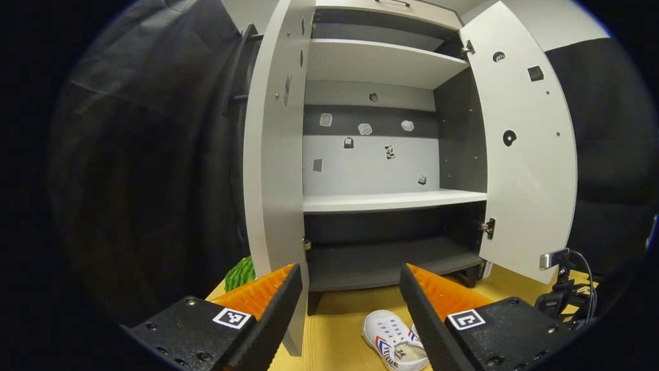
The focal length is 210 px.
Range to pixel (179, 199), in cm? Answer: Roughly 54cm
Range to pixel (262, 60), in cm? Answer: Roughly 14cm
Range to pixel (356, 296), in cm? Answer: Roughly 49cm
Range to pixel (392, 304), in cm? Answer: Roughly 44cm
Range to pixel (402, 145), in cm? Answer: Roughly 69cm
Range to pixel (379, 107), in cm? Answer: Roughly 66cm
